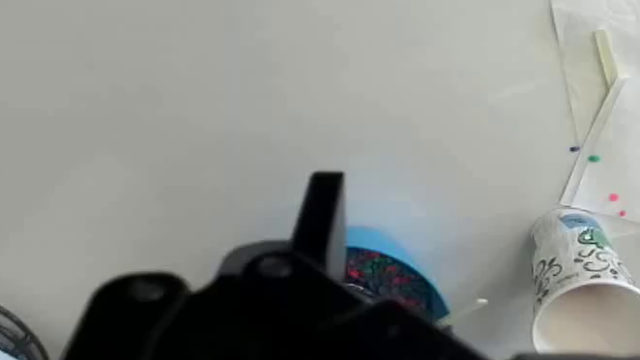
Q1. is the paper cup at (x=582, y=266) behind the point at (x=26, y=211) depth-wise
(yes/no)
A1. no

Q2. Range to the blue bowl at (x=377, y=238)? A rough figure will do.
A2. about 583 mm

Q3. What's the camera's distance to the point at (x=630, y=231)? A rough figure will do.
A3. about 567 mm

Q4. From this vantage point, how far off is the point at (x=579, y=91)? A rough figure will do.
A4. about 513 mm

